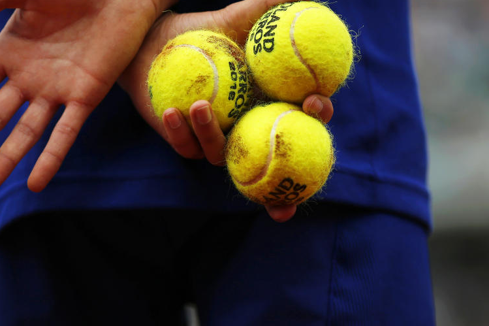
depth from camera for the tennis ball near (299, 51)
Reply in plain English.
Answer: Roughly 18.2 inches.
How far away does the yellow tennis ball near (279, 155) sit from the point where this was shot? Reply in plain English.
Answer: Roughly 17.3 inches.
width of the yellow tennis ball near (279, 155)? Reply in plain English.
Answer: 2.6 inches or so.
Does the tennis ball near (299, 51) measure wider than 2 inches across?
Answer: yes
